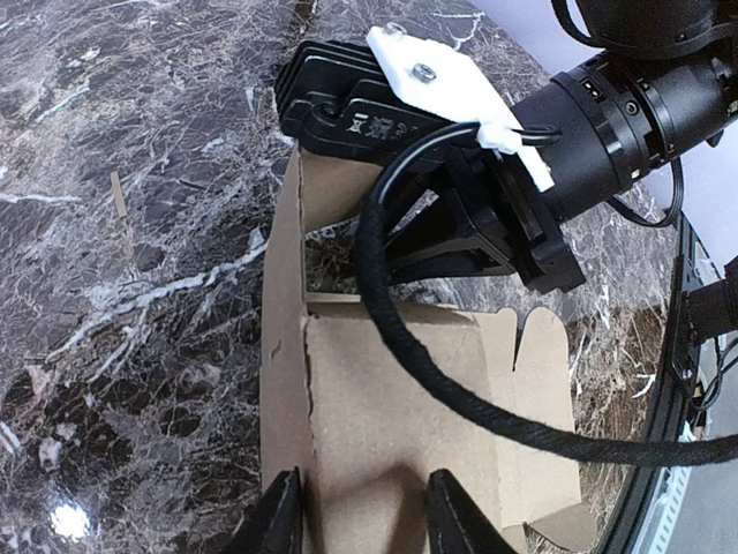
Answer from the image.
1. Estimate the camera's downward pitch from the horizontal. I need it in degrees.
59 degrees
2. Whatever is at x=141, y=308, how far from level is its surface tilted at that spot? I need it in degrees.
0 degrees
